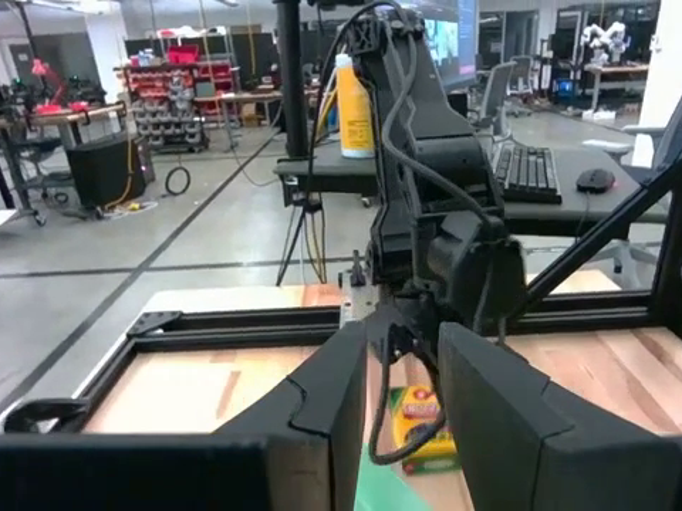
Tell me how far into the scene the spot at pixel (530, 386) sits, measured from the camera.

The spot at pixel (530, 386) sits about 70 millimetres away.

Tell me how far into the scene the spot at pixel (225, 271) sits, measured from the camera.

The spot at pixel (225, 271) sits about 2809 millimetres away.

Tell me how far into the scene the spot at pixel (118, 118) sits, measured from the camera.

The spot at pixel (118, 118) sits about 4330 millimetres away.

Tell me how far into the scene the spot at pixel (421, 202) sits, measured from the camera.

The spot at pixel (421, 202) sits about 386 millimetres away.

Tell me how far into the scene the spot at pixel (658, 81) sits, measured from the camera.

The spot at pixel (658, 81) sits about 3294 millimetres away.

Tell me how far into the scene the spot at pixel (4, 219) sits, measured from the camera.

The spot at pixel (4, 219) sits about 3623 millimetres away.

